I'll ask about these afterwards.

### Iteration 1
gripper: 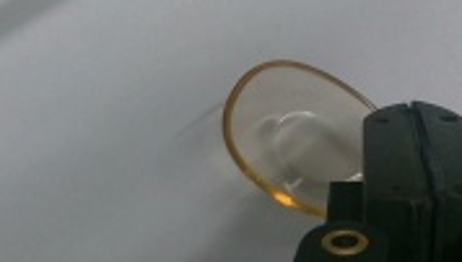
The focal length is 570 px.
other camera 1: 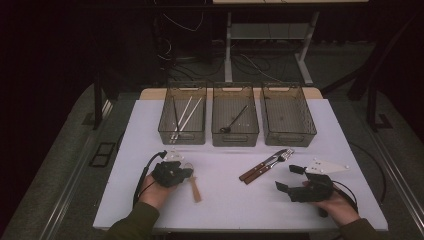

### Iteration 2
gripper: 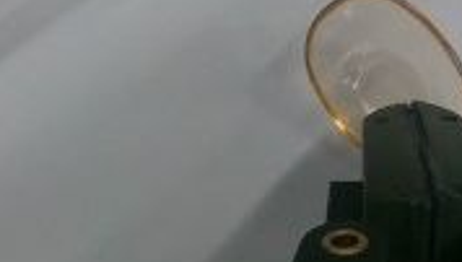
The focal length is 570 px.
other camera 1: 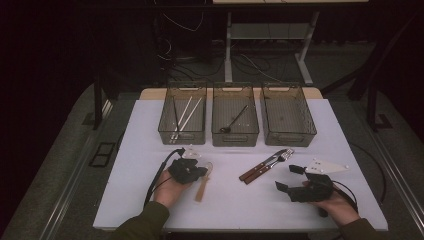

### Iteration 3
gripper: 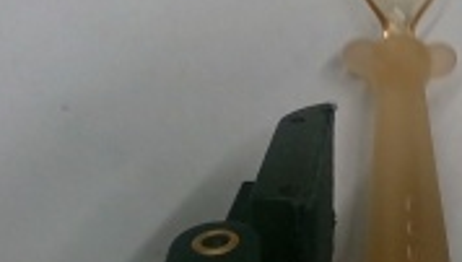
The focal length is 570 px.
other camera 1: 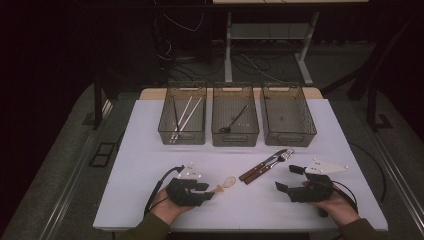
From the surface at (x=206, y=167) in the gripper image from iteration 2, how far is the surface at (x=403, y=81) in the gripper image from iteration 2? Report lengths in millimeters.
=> 43 mm
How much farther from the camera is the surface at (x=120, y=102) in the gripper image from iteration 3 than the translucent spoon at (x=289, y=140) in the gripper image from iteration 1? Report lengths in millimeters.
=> 29 mm
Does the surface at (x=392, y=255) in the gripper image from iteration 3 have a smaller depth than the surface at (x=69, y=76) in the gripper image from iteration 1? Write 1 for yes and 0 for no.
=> 1
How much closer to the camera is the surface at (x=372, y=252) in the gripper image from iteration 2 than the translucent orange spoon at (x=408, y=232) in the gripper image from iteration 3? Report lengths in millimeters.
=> 29 mm
